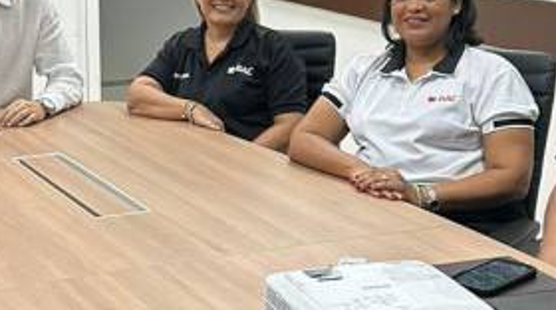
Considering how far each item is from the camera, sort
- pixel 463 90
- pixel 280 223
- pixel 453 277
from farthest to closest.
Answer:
1. pixel 463 90
2. pixel 280 223
3. pixel 453 277

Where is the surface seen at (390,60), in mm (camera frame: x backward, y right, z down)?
(-3016, 289, -246)

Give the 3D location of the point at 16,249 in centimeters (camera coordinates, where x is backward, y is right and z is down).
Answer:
(-219, -52, 19)

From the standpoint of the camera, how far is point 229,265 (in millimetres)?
2120

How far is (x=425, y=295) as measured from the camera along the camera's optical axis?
67.2 inches

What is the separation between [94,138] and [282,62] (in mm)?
653

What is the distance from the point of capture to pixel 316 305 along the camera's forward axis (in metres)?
1.65

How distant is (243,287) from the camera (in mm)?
2003

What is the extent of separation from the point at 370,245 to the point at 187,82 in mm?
1463

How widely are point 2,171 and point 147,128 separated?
25.4 inches

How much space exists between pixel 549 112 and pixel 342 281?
1.46 meters

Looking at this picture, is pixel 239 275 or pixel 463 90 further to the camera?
pixel 463 90

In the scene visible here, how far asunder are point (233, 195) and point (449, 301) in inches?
39.2

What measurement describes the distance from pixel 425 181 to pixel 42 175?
0.95 meters

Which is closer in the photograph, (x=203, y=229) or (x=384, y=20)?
(x=203, y=229)

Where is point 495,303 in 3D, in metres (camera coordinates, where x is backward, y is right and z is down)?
(-1.91, 0.35, 0.24)

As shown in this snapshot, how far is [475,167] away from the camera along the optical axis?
2890 mm

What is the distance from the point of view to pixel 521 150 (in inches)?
111

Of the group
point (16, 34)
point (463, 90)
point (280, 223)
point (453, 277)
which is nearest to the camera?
point (453, 277)

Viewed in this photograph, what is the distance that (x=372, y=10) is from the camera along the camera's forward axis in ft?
15.9

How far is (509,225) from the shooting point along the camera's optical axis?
2.90 meters

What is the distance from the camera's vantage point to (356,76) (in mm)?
3084

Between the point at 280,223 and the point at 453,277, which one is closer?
the point at 453,277
